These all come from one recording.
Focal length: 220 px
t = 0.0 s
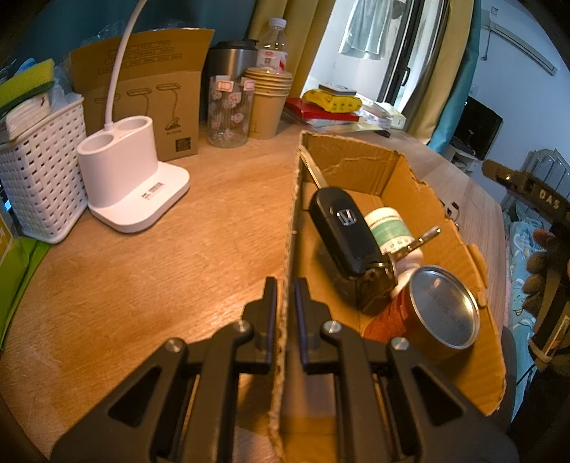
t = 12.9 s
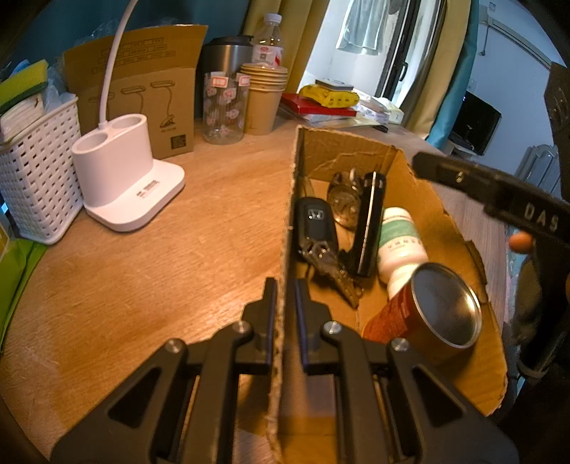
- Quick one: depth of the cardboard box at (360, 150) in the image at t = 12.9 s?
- Maybe 22.3 cm.
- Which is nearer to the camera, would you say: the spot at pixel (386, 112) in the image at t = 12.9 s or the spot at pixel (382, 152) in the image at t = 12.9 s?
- Pretty sure it's the spot at pixel (382, 152) in the image at t = 12.9 s.
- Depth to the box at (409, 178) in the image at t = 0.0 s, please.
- Roughly 19.9 cm.
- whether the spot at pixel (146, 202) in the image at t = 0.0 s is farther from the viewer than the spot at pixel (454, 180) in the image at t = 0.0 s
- No
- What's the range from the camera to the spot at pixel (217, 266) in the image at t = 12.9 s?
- It's 15.6 cm away.
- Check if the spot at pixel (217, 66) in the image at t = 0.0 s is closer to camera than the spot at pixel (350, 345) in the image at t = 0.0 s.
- No
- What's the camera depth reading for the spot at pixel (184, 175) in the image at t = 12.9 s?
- The camera is 20.5 cm from the spot at pixel (184, 175) in the image at t = 12.9 s.
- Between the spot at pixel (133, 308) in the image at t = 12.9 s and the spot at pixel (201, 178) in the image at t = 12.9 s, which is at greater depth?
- I think the spot at pixel (201, 178) in the image at t = 12.9 s.
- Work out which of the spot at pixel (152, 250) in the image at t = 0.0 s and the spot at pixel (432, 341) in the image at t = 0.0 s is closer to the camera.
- the spot at pixel (432, 341) in the image at t = 0.0 s
